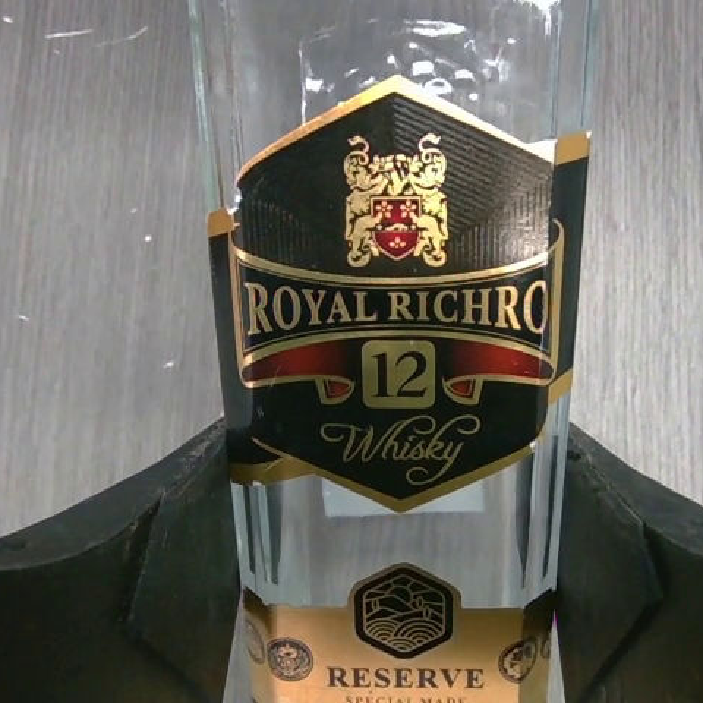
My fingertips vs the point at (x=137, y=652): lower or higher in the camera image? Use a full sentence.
In the camera image, the fingertips appear higher than the point at (x=137, y=652).
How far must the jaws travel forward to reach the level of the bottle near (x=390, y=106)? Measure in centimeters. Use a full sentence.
Along the gripper's pointing direction, the bottle near (x=390, y=106) lies ahead of the fingertips by 1.0 cm.
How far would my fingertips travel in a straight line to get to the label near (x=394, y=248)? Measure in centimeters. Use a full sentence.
Right now, the label near (x=394, y=248) is 6.0 cm from the gripper tips.
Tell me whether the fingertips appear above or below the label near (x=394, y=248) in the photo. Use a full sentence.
The fingertips appear below the label near (x=394, y=248) in the photo.
